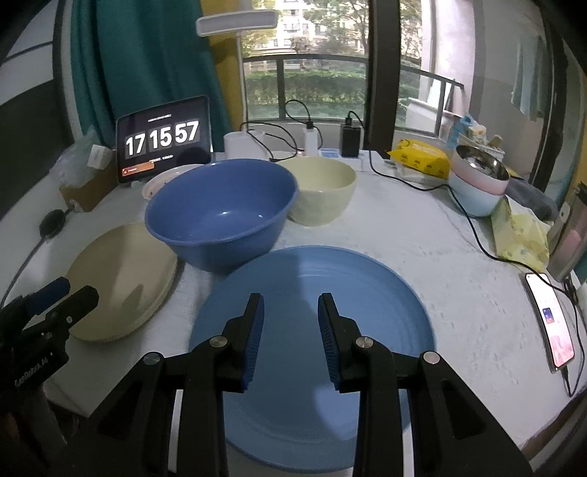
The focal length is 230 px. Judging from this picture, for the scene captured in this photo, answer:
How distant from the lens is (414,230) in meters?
0.29

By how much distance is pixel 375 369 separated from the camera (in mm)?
61

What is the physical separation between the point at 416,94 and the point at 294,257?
2548 millimetres

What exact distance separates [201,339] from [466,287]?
0.29 m

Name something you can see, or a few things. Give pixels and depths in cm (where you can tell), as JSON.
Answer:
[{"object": "charger", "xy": [350, 141], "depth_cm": 42.0}, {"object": "cream bowl", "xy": [322, 187]}, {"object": "light blue plate", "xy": [311, 300], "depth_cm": 20.5}, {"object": "phone", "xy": [550, 319]}, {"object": "yellow packet", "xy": [421, 157], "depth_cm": 38.8}, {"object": "cream plate", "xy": [125, 279], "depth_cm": 23.0}]

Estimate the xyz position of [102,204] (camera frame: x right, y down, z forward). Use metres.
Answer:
(-0.430, -0.080, 0.380)

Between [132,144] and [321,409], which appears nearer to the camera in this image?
[321,409]

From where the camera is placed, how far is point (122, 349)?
0.16m

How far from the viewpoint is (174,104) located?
40.7 centimetres

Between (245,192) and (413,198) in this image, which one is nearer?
(245,192)

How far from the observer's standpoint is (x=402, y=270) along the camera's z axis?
24.1 centimetres

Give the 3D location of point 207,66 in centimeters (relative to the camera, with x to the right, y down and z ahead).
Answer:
(-17.7, -36.9, 35.3)

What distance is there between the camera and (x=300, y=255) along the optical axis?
22.1cm

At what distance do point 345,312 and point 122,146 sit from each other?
571mm

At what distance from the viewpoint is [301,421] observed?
0.413 feet

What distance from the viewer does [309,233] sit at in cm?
29.7

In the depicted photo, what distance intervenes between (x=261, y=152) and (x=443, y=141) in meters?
2.10

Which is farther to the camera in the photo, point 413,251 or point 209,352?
point 413,251
